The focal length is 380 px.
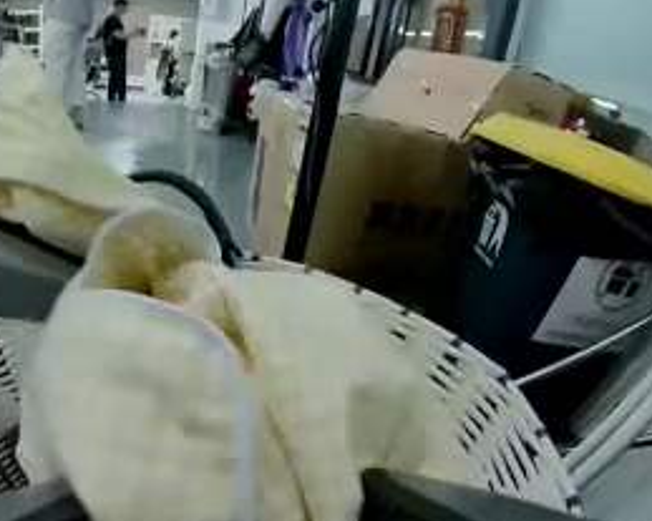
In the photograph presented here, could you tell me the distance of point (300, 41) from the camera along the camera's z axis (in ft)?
7.915

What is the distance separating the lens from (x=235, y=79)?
2886mm

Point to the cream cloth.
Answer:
[212,461]

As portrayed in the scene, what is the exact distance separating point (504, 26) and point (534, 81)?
564 millimetres

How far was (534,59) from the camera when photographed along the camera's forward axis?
4.087 feet

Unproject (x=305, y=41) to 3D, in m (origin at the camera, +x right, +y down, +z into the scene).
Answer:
(-0.099, -1.493, 2.426)

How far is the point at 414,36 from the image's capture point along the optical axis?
180.4 cm

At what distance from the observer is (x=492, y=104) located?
2.813ft

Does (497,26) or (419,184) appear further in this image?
(497,26)

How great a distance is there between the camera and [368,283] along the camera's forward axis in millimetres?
1005

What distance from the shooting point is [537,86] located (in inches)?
35.29

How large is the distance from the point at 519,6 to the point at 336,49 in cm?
120.5

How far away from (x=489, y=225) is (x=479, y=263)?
0.074m

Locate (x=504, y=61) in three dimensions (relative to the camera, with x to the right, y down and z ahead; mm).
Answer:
(680, -737, 1317)

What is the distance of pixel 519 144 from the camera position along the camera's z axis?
56.6 centimetres

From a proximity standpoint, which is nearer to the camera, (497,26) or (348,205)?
(348,205)

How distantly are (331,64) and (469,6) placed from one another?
88.4cm

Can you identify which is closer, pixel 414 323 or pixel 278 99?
pixel 414 323
